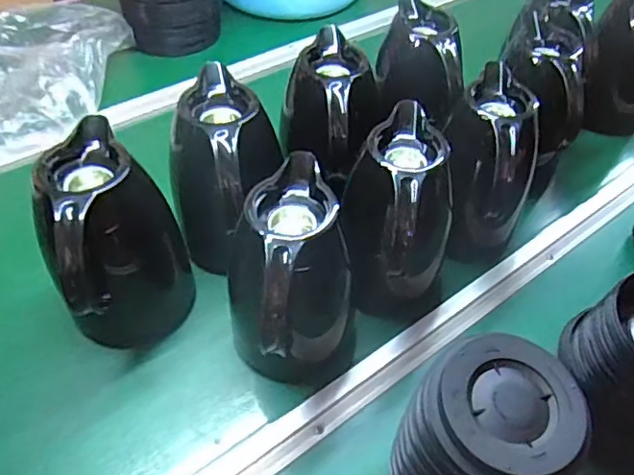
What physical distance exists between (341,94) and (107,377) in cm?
37.9

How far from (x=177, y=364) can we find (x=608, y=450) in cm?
43.6

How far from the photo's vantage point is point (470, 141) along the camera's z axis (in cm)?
63.5

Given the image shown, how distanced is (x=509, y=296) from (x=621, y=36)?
18.06 inches

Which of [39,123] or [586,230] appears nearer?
[586,230]

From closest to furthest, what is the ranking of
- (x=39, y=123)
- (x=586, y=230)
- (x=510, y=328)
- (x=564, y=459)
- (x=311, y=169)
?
(x=564, y=459) → (x=311, y=169) → (x=510, y=328) → (x=586, y=230) → (x=39, y=123)

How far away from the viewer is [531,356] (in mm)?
438

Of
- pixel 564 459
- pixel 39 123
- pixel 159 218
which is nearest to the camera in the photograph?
pixel 564 459

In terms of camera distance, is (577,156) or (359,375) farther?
(577,156)

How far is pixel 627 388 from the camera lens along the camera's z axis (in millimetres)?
453

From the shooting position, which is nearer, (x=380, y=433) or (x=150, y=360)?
(x=380, y=433)

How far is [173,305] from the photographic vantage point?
63.6 centimetres

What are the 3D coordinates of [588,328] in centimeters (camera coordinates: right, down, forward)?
(24.1, 8.1, 49.3)

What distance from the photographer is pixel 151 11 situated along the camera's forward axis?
0.958 metres

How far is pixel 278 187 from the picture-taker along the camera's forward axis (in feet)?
1.732

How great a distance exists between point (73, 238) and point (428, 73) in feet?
1.446

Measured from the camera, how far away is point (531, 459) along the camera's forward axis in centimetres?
38.7

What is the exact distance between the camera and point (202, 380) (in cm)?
61.0

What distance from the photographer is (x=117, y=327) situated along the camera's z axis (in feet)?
2.022

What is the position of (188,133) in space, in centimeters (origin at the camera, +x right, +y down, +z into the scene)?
(-12.3, -10.1, 57.7)

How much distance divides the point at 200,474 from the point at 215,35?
728 mm

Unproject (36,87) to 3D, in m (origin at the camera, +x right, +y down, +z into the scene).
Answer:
(-0.370, -0.199, 0.810)

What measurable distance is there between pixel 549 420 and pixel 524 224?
43.7 cm
